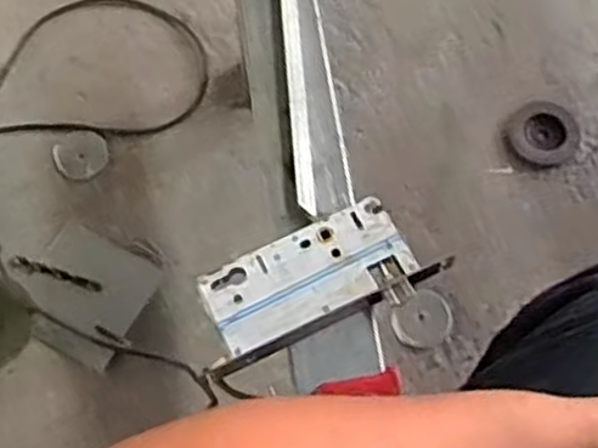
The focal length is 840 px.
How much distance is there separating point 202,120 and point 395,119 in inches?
10.77

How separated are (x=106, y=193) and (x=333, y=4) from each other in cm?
44.4

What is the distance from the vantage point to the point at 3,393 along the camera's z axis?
1.029 metres

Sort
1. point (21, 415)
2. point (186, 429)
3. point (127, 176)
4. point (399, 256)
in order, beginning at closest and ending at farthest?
point (186, 429) < point (399, 256) < point (21, 415) < point (127, 176)

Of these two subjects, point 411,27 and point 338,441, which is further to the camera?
point 411,27

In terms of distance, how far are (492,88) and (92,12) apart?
1.965 ft

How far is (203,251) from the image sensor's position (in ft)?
3.605

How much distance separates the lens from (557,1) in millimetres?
1271

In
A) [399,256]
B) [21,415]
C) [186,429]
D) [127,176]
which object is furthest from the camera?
[127,176]

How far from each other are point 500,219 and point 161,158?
1.547 ft

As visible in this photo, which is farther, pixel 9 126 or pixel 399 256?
pixel 9 126

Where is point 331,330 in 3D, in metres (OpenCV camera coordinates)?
(0.027, 0.089, 0.706)

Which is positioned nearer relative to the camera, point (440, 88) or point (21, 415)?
point (21, 415)

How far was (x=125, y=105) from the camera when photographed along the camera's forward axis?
3.914ft

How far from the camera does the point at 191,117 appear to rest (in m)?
1.198

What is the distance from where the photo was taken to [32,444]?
3.342ft

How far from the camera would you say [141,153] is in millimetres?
1170

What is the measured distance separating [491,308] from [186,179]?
441 mm

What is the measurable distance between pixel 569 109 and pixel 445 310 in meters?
0.355

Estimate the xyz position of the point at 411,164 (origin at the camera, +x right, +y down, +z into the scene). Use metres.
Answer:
(0.155, -0.082, 1.164)

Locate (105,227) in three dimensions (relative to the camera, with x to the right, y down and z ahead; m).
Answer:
(-0.259, 0.005, 1.123)

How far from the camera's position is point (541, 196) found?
3.764 ft

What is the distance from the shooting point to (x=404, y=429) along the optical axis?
0.397 m
